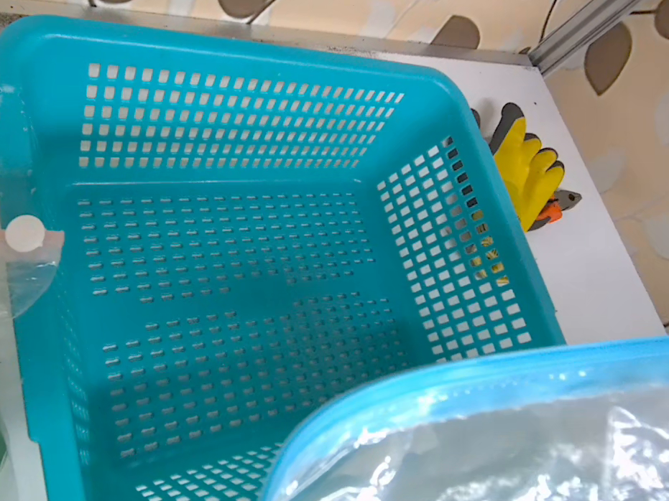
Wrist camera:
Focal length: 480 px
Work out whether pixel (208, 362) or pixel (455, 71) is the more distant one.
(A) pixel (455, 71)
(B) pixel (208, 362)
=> (A)
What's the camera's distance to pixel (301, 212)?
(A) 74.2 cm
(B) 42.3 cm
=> (B)
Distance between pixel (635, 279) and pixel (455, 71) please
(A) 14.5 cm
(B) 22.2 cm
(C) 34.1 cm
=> (C)
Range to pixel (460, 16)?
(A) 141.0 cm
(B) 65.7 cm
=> (B)
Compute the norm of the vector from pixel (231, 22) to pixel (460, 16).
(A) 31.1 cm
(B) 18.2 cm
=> (A)
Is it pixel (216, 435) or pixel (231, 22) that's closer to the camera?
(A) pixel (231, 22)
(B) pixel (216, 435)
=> (B)
